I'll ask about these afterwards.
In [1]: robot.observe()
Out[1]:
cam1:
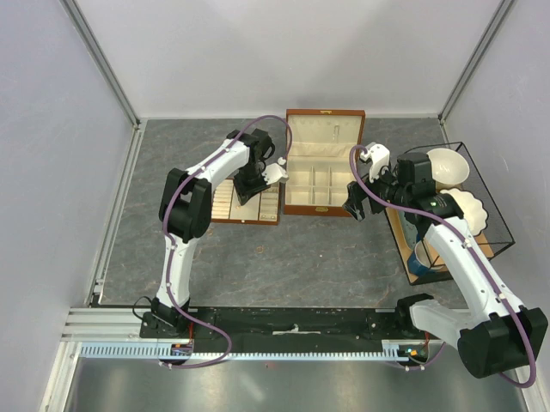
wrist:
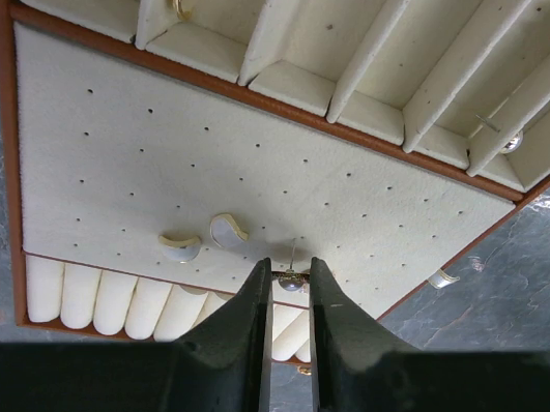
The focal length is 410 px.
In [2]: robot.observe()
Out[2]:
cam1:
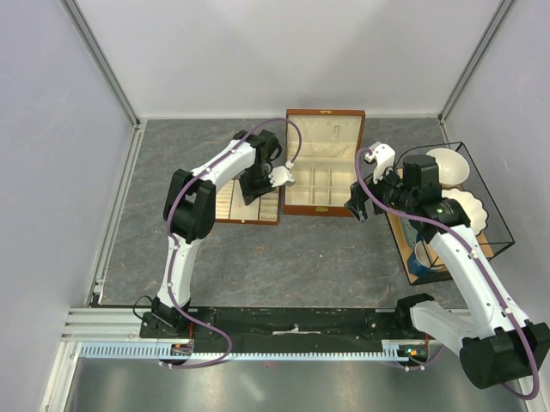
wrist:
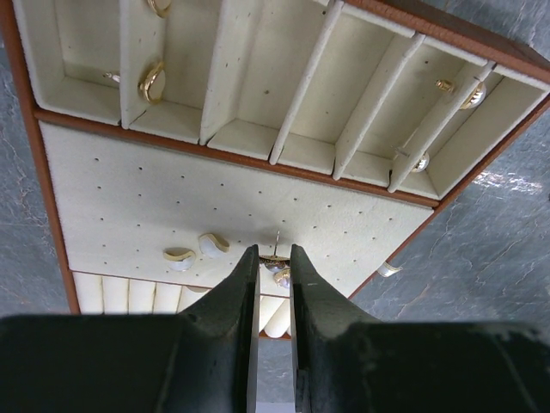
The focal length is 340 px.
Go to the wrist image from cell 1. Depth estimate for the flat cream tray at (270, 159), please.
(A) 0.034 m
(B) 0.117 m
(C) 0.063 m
B
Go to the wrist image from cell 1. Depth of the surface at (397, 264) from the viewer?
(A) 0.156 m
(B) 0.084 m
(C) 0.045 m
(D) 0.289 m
A
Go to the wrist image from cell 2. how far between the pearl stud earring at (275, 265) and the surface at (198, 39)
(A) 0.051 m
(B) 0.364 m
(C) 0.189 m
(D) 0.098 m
D
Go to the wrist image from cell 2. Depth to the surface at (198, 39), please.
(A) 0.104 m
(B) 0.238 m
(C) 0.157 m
A
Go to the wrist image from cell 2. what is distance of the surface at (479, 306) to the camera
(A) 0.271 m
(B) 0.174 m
A
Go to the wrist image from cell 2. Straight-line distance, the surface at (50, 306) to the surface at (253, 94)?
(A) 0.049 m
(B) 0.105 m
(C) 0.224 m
C
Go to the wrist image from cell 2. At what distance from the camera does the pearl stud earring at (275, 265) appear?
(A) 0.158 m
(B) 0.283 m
A
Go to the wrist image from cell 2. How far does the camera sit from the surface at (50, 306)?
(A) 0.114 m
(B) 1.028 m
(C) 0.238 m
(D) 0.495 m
C
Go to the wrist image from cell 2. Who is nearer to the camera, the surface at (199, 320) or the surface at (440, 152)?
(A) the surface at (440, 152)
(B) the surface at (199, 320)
B
